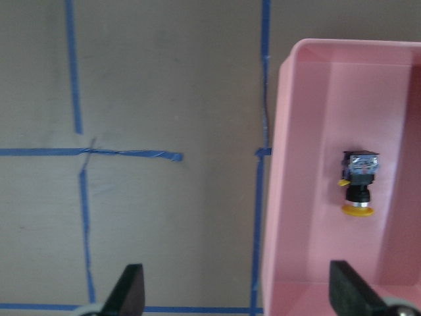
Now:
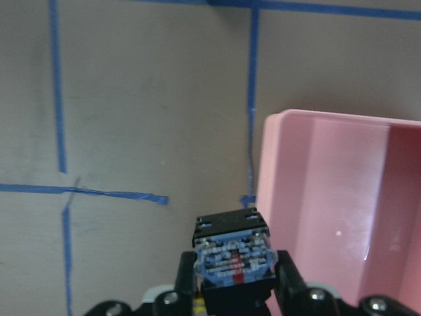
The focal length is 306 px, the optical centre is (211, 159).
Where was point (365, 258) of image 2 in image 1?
[387, 209]
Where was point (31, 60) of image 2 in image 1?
[44, 22]
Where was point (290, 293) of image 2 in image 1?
on the gripper
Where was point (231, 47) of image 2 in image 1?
out of view
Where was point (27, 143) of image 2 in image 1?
[43, 105]
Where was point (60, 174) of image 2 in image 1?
[76, 135]
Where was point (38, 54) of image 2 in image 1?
[50, 16]
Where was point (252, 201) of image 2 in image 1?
[268, 154]
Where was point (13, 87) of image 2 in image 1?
[27, 50]
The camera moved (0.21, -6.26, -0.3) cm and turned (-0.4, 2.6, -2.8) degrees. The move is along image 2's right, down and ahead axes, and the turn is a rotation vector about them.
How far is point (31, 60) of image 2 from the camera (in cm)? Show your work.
Same point in image 1: (44, 22)
Lens distortion: small
Without the rotation = (44, 22) rotated by (0.4, -2.6, 2.8) degrees = (32, 7)
Disparity in y = 7 − 60 = -53 px
Pixels from centre = 7 − 159 = -152 px
Depth = (focal length × move down − pixels from centre × move ahead) ÷ disparity = (306 × (-6.26) − (-152) × (-0.3)) ÷ (-53) = (-1915.56 − 45.6) ÷ (-53) = -1961.16 ÷ (-53) = 37.0 cm
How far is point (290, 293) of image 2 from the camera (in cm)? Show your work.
Same point in image 1: it moves with the camera, so can't triangulate
Estimated depth ≈ 12.0 cm
